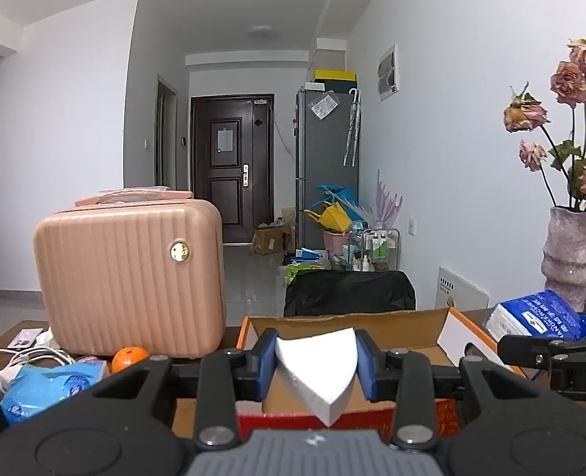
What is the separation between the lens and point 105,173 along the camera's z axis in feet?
7.96

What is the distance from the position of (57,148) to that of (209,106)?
2.56 meters

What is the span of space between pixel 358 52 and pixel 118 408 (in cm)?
341.4

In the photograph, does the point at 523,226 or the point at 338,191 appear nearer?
the point at 523,226

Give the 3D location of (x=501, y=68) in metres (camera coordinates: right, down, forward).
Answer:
(0.751, -0.642, 0.967)

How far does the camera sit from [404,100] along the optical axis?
1920mm

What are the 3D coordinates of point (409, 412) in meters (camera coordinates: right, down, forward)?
(0.025, 0.038, 0.065)

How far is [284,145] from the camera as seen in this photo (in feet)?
15.37

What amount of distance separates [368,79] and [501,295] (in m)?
2.19

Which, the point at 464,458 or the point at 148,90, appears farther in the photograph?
the point at 148,90

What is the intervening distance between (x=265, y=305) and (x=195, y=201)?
2.38 metres

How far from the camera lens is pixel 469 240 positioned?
130.9 cm

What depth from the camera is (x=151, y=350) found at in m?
0.47

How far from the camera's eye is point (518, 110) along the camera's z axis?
37.5 cm

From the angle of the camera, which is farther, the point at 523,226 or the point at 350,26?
the point at 350,26

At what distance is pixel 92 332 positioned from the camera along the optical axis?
0.45m

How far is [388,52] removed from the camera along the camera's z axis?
6.858ft

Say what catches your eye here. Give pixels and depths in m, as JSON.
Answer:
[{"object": "white foam wedge", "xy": [320, 369], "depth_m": 0.123}, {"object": "pink hard case", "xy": [129, 277], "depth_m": 0.442}, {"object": "open cardboard box", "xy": [383, 320], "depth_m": 0.503}, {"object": "blue pack", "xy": [536, 315], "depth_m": 0.171}]
